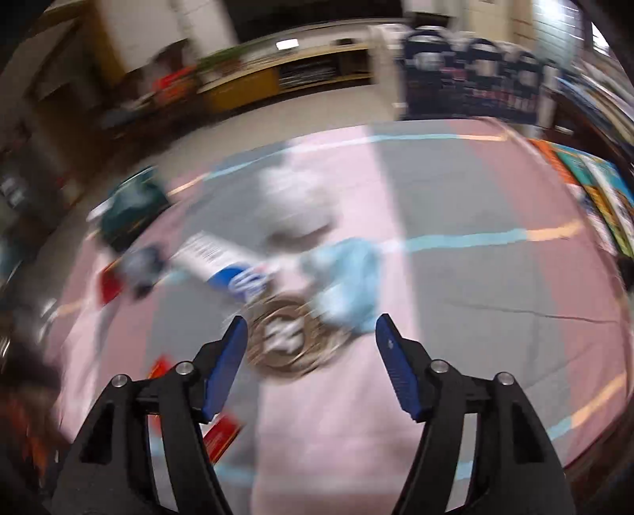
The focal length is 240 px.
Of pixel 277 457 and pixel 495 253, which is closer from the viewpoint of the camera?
pixel 277 457

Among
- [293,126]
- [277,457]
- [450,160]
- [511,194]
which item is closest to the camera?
[277,457]

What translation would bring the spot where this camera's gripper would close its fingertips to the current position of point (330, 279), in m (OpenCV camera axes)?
(0.011, -0.020, 0.050)

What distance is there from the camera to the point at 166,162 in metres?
1.765

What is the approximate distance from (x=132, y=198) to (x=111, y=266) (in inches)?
4.77

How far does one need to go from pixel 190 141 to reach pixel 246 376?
2309mm

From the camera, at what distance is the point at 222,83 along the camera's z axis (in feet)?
5.176

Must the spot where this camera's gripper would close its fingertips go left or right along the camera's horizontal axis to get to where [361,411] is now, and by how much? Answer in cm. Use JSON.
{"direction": "right", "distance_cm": 3.4}

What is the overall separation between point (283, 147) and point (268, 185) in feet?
0.589

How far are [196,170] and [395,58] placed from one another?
3.906 feet

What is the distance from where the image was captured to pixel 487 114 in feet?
3.459

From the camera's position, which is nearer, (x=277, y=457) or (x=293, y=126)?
(x=277, y=457)

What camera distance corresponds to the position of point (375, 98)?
1.525m

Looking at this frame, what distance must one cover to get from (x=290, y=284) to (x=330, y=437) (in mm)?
143

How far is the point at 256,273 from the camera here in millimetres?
220

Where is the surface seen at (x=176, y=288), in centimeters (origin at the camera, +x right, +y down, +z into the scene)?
(-16.6, 3.8, 26.1)

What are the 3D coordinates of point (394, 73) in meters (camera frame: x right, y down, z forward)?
(0.450, -1.025, 1.019)

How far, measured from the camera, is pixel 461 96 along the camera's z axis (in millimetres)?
1009

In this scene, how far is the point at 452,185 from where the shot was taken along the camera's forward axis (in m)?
0.256

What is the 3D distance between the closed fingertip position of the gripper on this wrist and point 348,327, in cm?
6.3

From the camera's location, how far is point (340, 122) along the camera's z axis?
1.379m

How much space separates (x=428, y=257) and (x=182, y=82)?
242.7cm

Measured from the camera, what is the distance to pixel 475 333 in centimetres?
16.2

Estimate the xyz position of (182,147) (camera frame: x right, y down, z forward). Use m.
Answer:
(-1.201, -1.003, 1.835)

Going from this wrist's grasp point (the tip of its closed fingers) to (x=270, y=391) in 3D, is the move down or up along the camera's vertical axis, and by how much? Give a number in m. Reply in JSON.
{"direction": "down", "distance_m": 0.073}

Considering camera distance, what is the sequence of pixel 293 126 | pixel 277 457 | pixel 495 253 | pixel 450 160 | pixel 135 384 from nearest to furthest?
1. pixel 135 384
2. pixel 277 457
3. pixel 495 253
4. pixel 450 160
5. pixel 293 126

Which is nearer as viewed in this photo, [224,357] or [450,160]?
[224,357]
